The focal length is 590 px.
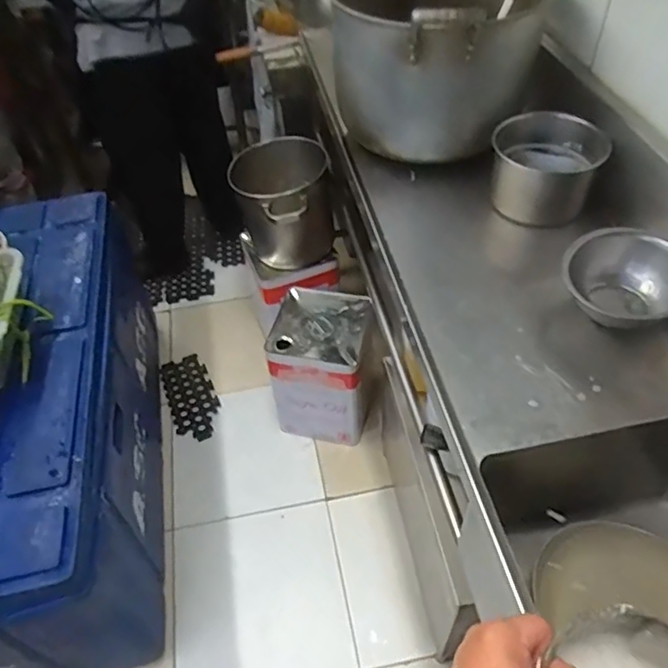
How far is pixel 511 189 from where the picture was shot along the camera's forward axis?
99.6cm

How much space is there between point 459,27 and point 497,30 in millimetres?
64

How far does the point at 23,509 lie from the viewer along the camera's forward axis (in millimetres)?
960

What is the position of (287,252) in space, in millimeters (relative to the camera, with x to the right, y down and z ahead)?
(-120, -211, 1509)

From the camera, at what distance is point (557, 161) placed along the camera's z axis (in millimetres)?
954

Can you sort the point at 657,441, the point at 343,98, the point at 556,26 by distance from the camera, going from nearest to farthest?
the point at 657,441
the point at 556,26
the point at 343,98

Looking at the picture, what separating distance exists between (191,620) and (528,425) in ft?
3.234

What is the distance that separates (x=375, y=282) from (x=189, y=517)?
759mm

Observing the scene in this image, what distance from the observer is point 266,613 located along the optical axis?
135.9 centimetres

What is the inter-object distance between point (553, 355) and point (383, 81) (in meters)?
0.520

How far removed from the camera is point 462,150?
1.060 metres

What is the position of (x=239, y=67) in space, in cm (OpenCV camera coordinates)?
(-37.1, -104.1, 226.0)

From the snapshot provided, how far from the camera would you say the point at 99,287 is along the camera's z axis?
52.10 inches

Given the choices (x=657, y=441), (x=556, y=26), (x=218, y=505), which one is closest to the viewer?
(x=657, y=441)

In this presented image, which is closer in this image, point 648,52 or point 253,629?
point 648,52

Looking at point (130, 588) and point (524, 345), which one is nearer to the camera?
point (524, 345)

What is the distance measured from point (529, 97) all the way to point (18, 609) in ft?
4.021

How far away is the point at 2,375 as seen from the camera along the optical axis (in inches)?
42.78

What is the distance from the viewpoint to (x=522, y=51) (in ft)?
3.071

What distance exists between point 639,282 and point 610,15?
0.444 m

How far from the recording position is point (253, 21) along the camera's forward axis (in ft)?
5.656

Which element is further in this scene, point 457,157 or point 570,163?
point 457,157

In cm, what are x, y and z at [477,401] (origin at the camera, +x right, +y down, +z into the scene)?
(18.3, 8.6, 76.0)
